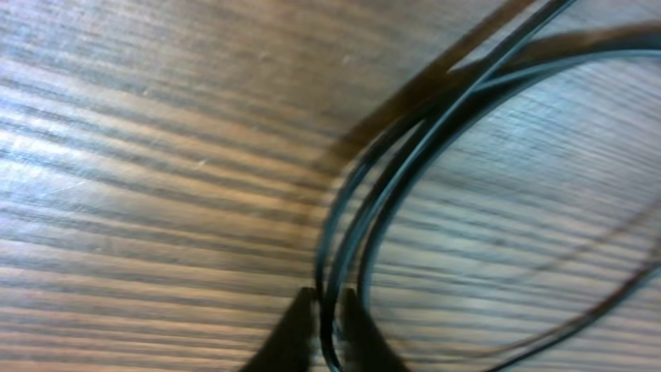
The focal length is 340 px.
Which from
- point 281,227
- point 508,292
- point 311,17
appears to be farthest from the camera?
point 508,292

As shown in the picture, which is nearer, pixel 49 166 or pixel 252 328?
pixel 49 166

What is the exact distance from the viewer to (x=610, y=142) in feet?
0.318

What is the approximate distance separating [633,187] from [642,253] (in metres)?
0.038

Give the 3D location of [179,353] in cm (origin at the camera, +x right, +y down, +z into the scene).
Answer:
(-5.1, 5.7, 11.3)

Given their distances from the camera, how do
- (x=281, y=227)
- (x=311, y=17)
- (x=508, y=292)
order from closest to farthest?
1. (x=311, y=17)
2. (x=281, y=227)
3. (x=508, y=292)

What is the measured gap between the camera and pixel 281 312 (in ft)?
0.362

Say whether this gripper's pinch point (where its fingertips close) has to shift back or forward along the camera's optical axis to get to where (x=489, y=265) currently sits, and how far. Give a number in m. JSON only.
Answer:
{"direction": "forward", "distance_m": 0.020}

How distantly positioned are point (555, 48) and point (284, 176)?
72 mm

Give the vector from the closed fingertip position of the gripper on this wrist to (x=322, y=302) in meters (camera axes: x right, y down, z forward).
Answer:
(-0.002, 0.003, 0.013)

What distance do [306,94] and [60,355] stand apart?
112 millimetres

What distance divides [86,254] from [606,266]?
0.176 meters

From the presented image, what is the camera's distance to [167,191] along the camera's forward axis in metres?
0.082

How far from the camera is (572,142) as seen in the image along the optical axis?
0.095 metres

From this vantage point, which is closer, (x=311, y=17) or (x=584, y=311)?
(x=311, y=17)

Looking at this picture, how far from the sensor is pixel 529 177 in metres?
0.099

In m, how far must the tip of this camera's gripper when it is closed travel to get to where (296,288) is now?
0.014

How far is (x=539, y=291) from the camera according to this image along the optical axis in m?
0.129

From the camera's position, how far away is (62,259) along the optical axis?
0.283 feet

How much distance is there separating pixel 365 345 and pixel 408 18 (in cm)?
6.7

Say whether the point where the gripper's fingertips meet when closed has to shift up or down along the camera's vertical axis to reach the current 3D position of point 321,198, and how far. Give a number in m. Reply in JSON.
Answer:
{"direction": "up", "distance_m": 0.030}

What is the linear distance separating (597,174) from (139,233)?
0.134 metres

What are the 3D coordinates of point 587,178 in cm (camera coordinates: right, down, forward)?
(7.9, -0.3, 10.3)

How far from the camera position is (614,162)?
10.1cm

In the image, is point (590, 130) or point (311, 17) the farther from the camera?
point (590, 130)

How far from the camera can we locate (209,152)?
78 mm

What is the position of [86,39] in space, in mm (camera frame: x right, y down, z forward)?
(-47, -28, 63)
